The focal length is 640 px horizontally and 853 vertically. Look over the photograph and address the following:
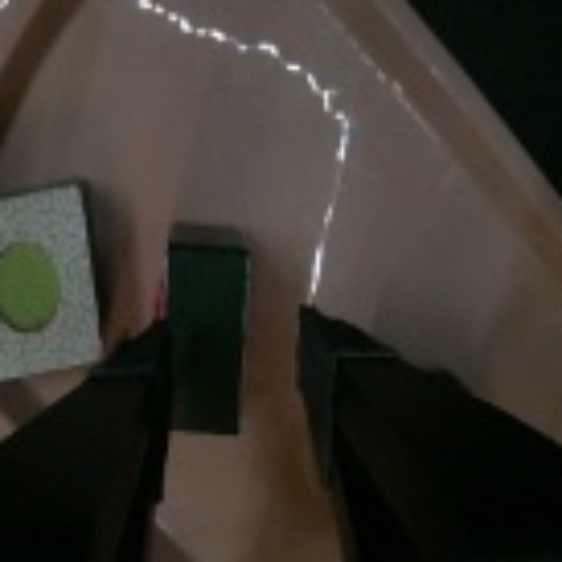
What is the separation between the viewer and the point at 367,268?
0.22m

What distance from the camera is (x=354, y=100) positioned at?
20.4 cm

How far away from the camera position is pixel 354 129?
20.5cm

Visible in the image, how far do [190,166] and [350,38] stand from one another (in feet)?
0.19

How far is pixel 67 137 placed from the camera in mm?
194

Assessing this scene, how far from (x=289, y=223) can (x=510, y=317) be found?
80 millimetres

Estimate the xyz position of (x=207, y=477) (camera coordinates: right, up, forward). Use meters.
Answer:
(-0.025, -0.049, 0.214)

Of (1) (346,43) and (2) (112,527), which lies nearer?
(2) (112,527)

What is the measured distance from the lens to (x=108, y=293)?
0.655 feet

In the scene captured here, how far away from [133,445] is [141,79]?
0.390 ft

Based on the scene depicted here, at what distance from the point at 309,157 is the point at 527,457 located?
129mm

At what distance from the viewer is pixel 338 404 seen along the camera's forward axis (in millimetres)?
118

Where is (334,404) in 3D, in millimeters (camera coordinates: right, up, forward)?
(9, -17, 120)

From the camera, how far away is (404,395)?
4.05 inches

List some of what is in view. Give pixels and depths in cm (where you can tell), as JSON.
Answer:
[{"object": "dark green block", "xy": [207, 309]}, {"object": "pink tray", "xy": [449, 194], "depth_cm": 21.6}]

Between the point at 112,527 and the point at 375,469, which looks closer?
the point at 112,527

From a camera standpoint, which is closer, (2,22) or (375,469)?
(375,469)

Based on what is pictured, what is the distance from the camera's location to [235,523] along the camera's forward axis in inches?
8.60
